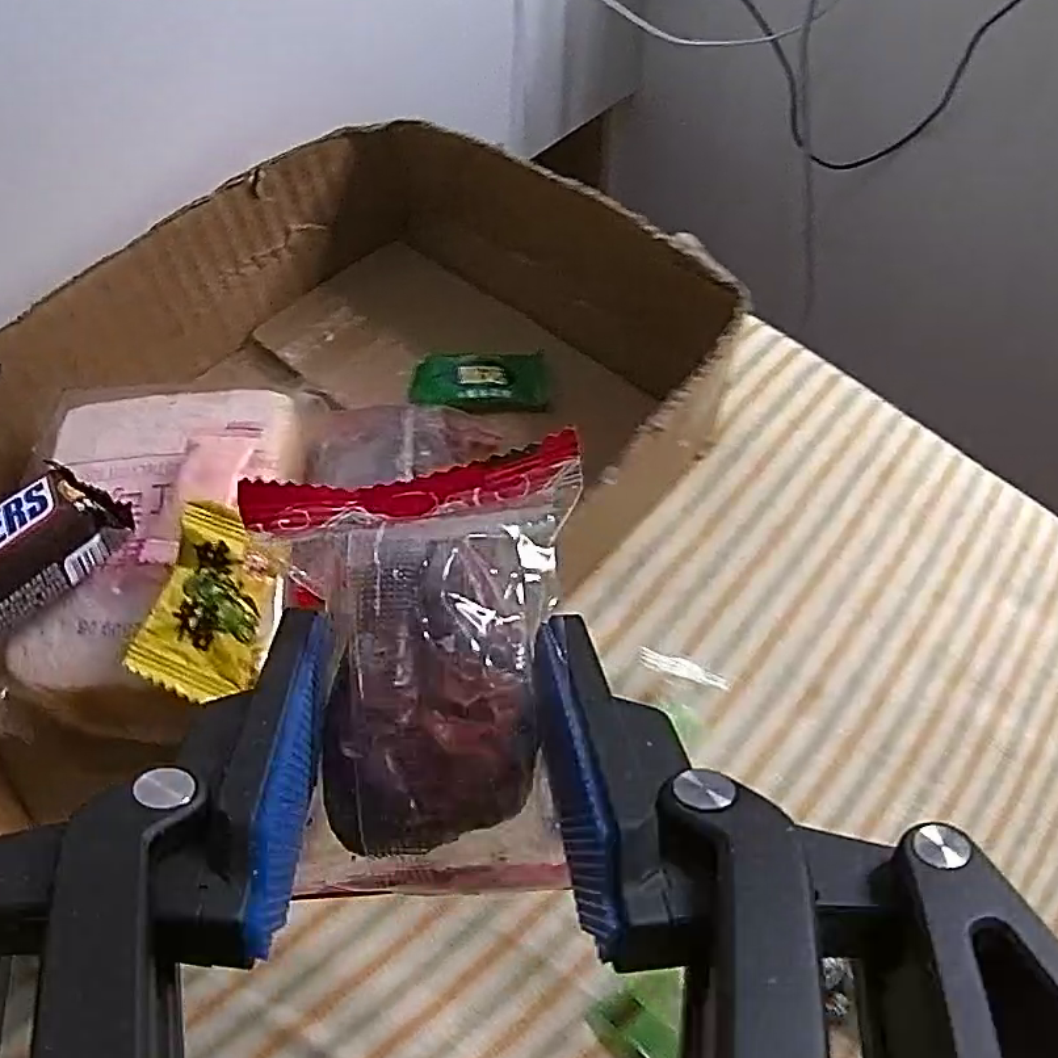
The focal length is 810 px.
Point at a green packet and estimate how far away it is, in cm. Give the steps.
Position in the image: (449, 381)
Edge pixels: (409, 383), (547, 381)
Span in the image = √((547 - 409)² + (383 - 381)²) = 138 px
Physical span ≈ 4.6 cm
Distance from the camera = focal length · physical span / span in the image = 810 · 4.6 / 138 = 27.0 cm
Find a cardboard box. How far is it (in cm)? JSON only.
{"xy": [368, 251], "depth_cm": 32.6}
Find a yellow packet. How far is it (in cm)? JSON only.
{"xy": [201, 630], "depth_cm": 17.5}
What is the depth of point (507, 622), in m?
0.106
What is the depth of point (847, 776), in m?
0.189
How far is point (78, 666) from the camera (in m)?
0.187
